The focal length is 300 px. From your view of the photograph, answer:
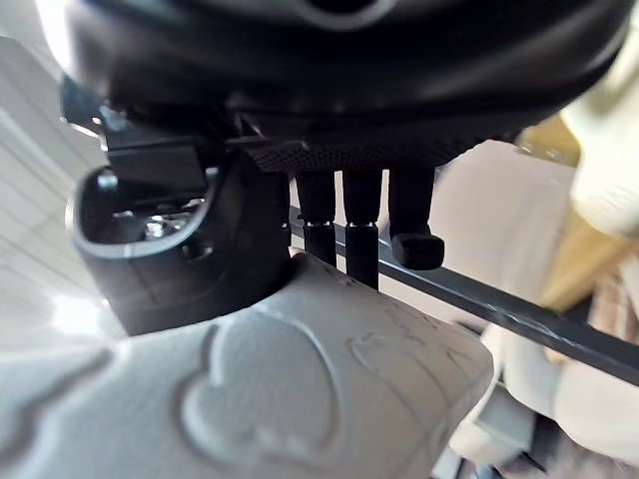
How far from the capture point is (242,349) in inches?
2.45

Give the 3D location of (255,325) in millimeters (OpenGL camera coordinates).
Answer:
(-17, -19, -69)

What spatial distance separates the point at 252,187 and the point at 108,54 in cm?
3.1

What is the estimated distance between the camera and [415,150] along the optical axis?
0.07 metres

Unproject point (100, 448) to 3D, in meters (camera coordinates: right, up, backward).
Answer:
(-0.034, -0.031, -0.044)

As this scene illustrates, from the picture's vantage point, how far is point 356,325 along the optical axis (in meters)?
0.08

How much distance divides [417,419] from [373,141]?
6.3 centimetres

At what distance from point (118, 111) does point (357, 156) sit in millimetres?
48

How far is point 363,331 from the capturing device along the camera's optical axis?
7.9 centimetres

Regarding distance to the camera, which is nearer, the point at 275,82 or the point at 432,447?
the point at 275,82

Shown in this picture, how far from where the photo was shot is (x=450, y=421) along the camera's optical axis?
80mm

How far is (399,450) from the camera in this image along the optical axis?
6.3 centimetres

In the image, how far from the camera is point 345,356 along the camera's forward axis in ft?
0.23

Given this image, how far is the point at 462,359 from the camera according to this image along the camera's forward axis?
98 millimetres

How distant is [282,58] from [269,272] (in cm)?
4.9

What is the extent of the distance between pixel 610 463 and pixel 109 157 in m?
1.25

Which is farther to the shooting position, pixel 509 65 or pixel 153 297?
pixel 153 297

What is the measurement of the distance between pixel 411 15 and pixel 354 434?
71 mm

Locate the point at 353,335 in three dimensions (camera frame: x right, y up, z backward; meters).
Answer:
(0.007, -0.023, -0.076)

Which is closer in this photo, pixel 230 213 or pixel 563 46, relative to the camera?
pixel 563 46

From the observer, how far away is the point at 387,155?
2.75 inches
